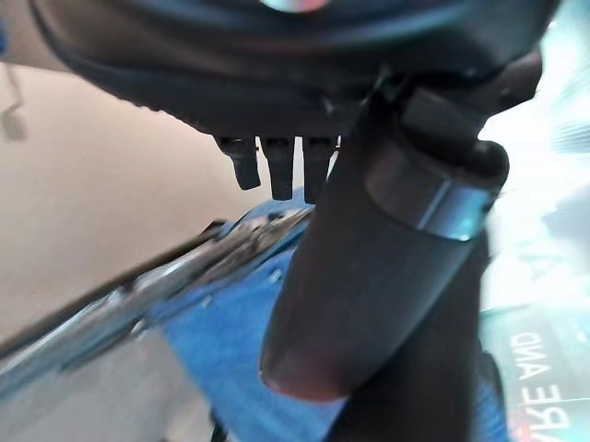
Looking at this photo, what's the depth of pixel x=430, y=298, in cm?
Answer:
Looks like 5.8 centimetres.
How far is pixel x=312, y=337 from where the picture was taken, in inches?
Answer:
Approximately 2.6 inches.
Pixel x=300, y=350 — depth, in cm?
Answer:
Depth: 7.0 centimetres.
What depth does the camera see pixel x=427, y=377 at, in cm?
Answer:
Pixel x=427, y=377 sits about 5.6 centimetres away.
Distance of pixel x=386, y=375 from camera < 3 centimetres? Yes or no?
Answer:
No.
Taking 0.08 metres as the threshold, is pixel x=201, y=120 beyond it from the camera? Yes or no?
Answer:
No.
